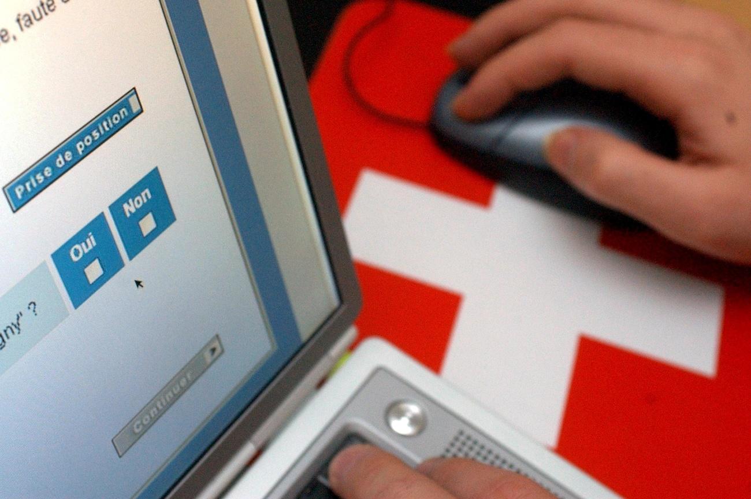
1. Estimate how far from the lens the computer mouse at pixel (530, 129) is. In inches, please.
18.1 in or so.
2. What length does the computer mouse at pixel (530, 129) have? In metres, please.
Looks like 0.105 m.
